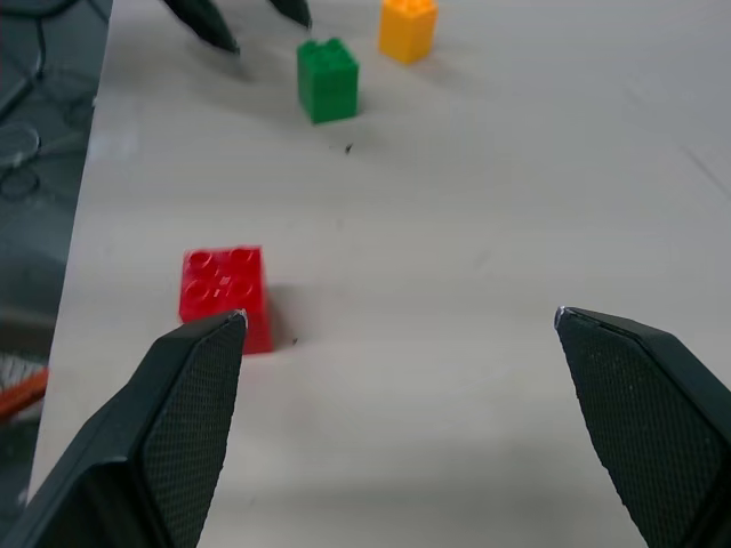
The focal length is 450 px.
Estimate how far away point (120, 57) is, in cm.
31.6
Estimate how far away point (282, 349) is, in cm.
19.3
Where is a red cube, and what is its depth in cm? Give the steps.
Location: (224, 292)
Endpoints: (180, 306), (266, 298)
Size in pixels = √((266 - 180)² + (306 - 298)²) = 86 px
True size ≈ 3.1 cm
Depth = focal length · true size / size in pixels = 450 · 3.1 / 86 = 16.2 cm
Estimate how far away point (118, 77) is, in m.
0.303
